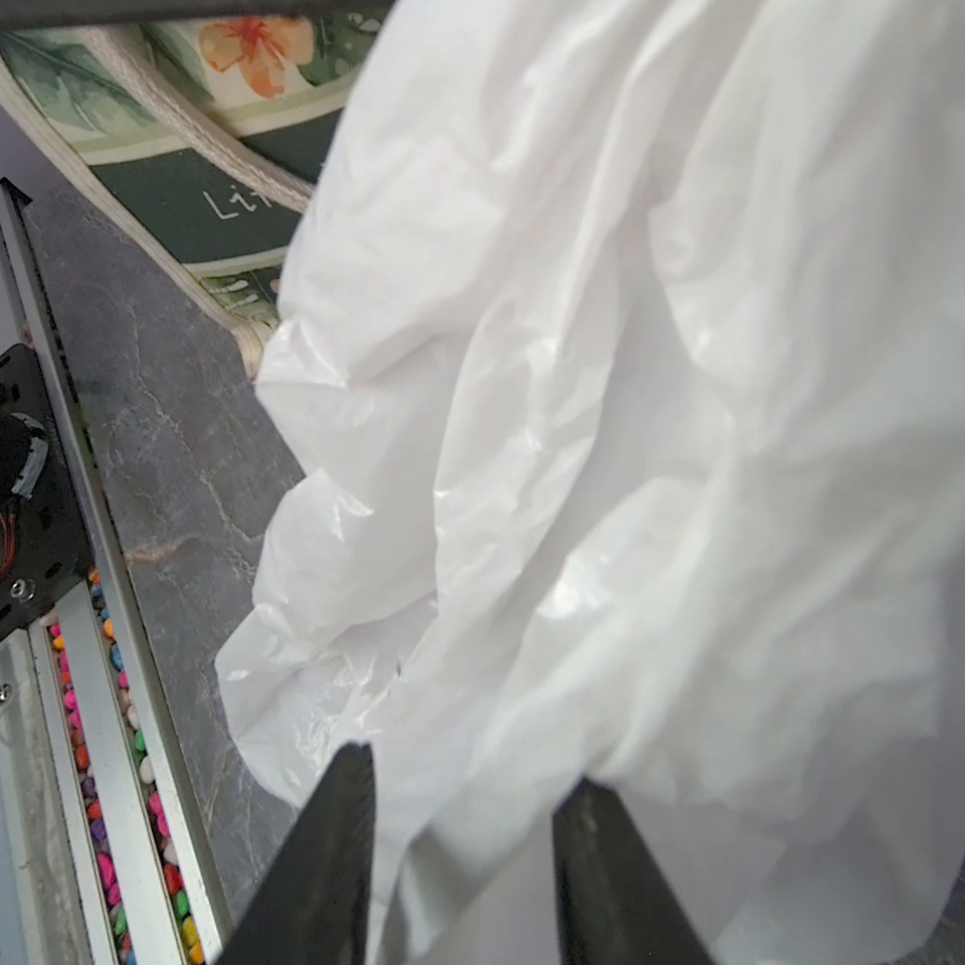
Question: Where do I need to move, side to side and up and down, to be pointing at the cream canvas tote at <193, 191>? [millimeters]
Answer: left by 106 / up by 32

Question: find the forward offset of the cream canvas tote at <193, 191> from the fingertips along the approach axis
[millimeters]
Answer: 223

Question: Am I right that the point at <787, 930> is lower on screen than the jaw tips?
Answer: yes

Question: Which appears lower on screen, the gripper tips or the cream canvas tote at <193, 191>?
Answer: the gripper tips

